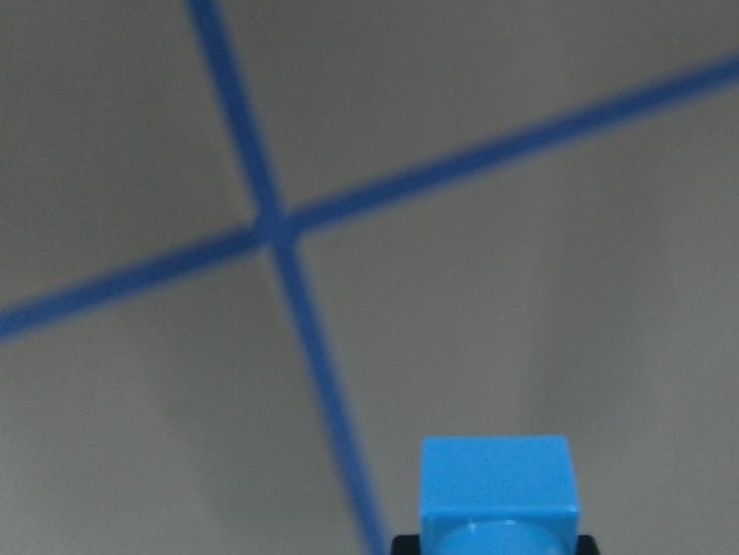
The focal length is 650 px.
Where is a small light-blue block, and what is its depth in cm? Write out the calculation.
Position in the image: (480, 484)
Opposite edges: (421, 495), (575, 495)
Size in the image = 575 − 421 = 154 px
Real size ≈ 3.3 cm
Depth = focal length × real size / size in the image = 650 × 3.3 / 154 = 13.9 cm
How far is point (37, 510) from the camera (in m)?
0.264
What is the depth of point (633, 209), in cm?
27.9
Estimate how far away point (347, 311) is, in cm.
27.0
